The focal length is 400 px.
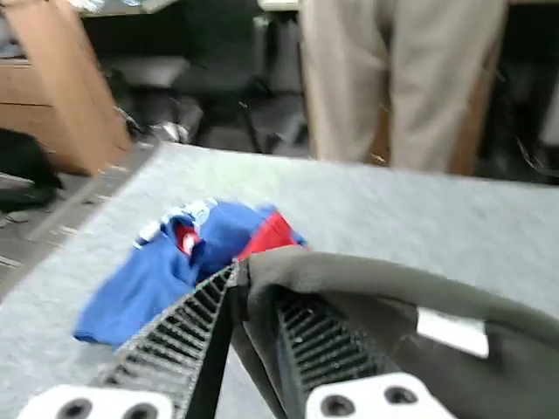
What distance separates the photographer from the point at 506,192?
0.52 metres

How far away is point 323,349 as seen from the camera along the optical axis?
0.09m

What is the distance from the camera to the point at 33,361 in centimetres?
47.8

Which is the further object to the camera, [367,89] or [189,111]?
[189,111]

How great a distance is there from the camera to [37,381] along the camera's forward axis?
1.495ft

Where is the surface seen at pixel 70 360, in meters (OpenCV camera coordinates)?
(-0.233, 0.184, 0.468)

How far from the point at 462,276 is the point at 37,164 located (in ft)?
6.48

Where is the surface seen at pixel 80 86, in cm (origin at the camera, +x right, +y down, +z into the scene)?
(-88.7, -55.6, 188.5)

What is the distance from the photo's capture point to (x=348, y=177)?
622mm

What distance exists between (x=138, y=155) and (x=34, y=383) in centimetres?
182.2

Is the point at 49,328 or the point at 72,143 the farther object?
the point at 72,143

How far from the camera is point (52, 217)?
1.82 metres

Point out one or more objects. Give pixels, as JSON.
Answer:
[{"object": "blue shirt", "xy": [165, 267]}, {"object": "olive shirt", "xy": [393, 305]}]

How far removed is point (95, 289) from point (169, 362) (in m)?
0.52

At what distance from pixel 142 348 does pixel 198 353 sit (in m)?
0.01

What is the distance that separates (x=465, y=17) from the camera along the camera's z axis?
71.6cm

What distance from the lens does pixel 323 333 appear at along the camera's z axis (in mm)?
96

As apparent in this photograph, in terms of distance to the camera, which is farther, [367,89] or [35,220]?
[35,220]
